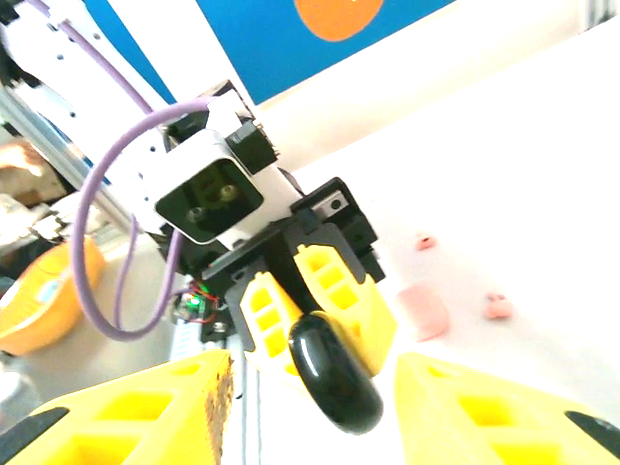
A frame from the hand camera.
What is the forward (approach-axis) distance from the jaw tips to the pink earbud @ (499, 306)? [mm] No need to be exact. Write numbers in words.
Two hundred ten millimetres
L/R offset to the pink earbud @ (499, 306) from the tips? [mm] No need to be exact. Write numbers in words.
Right one hundred seventy-one millimetres
